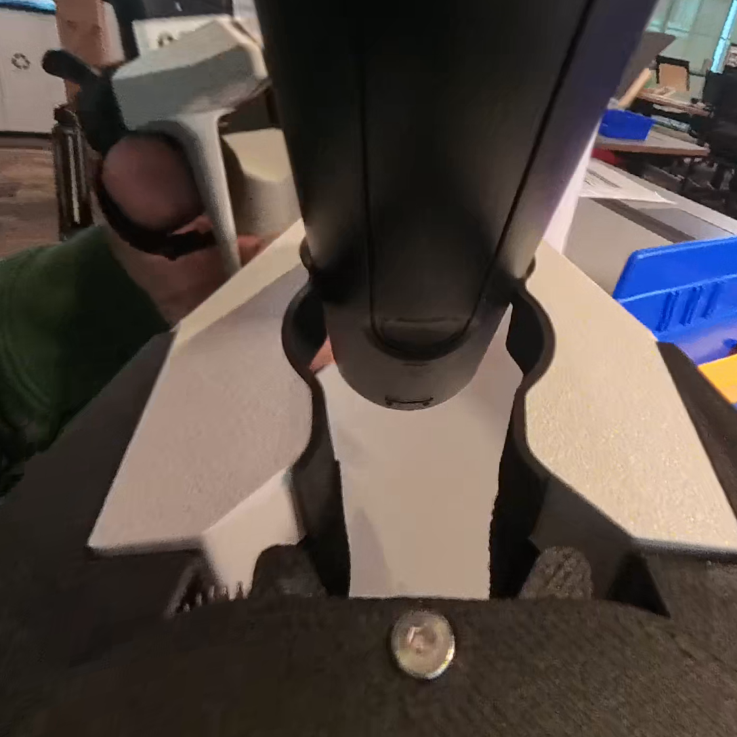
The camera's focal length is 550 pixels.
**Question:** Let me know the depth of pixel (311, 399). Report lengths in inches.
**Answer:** 3.3

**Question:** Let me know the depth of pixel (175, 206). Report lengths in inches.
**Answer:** 6.2

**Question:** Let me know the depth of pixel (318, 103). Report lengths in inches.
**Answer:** 2.4

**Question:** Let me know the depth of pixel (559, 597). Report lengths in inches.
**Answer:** 2.4

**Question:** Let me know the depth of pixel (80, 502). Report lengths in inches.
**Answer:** 2.9

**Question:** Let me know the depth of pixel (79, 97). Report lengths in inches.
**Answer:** 6.1

